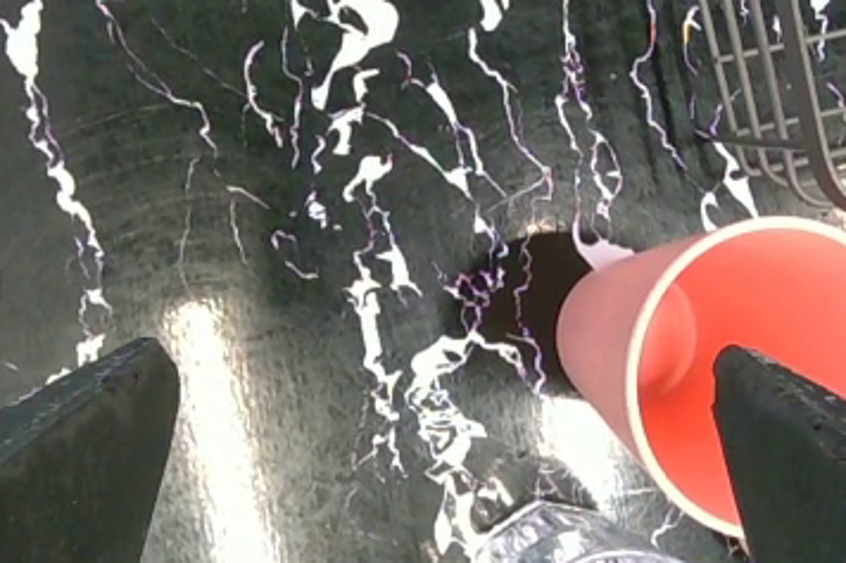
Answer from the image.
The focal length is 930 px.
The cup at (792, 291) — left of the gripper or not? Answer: No.
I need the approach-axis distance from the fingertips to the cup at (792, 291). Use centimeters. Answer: 9.5
